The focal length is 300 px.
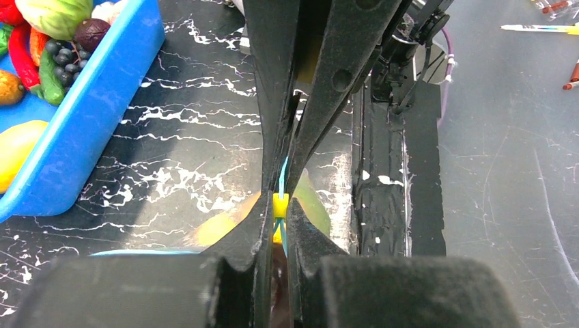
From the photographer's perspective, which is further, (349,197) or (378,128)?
(378,128)

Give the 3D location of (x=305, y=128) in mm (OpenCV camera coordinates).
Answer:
(10, -18, 134)

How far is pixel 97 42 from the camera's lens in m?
0.424

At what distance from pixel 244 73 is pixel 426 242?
37.7cm

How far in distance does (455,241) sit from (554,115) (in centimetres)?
29.7

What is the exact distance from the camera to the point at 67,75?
420 millimetres

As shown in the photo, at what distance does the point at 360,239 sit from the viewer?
0.409 metres

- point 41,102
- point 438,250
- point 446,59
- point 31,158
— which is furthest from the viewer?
point 446,59

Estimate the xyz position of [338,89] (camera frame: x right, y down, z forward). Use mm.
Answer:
(22, -32, 122)

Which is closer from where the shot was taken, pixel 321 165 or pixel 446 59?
pixel 321 165

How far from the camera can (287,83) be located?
12.5cm

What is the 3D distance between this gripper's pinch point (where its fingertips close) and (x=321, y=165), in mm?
296

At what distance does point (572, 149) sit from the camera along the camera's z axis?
469mm

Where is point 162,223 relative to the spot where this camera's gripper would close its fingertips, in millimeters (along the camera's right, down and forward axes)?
(-164, 58, 251)

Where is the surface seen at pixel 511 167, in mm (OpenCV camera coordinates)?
(354, 1, 454)

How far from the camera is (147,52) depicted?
0.452 metres

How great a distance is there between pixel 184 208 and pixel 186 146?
9.3cm

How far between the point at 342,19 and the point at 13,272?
49.0 centimetres

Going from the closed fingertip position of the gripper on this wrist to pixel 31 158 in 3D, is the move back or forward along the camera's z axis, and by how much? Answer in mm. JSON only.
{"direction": "forward", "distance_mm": 142}

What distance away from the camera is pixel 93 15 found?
44.7cm

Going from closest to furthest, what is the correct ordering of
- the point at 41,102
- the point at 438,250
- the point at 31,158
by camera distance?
the point at 31,158 → the point at 438,250 → the point at 41,102

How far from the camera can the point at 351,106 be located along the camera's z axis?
1.553ft

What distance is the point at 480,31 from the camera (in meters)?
0.538

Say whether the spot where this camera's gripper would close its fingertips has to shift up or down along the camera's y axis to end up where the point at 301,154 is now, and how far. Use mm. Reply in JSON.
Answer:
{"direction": "up", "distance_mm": 25}

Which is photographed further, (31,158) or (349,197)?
(349,197)

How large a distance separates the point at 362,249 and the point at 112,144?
39.2cm

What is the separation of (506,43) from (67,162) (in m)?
0.728
